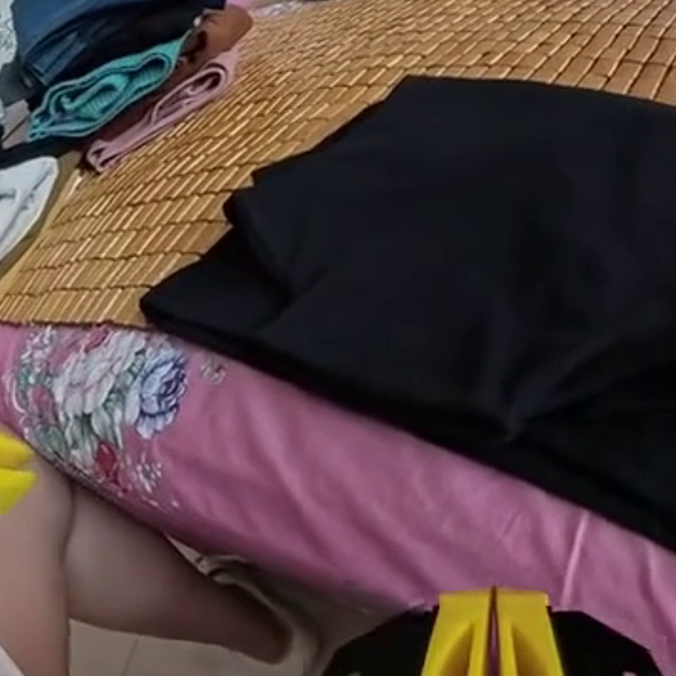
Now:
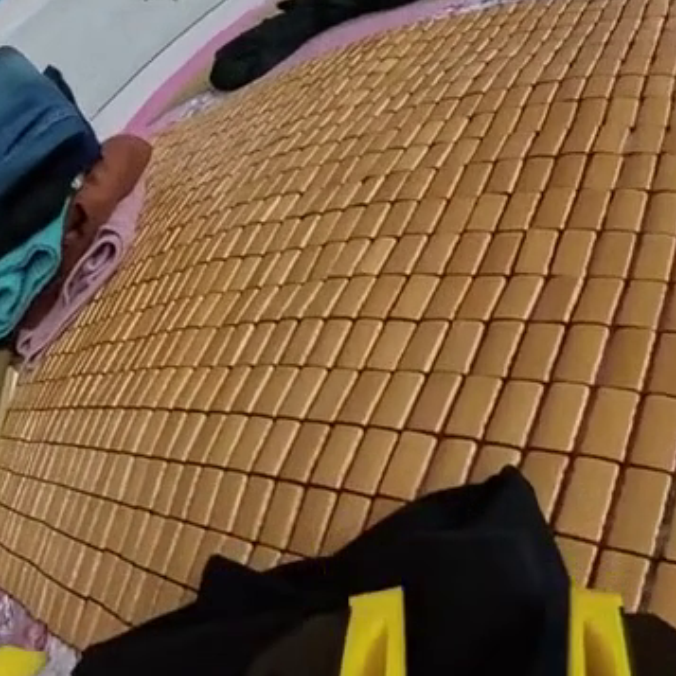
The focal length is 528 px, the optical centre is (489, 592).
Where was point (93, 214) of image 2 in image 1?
[211, 45]
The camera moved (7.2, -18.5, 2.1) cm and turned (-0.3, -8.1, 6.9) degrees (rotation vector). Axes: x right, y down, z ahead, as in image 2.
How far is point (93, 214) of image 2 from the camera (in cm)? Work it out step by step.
Match in image 1: (211, 45)
Lens distortion: too large to triangulate
Estimated depth ~ 36.1 cm
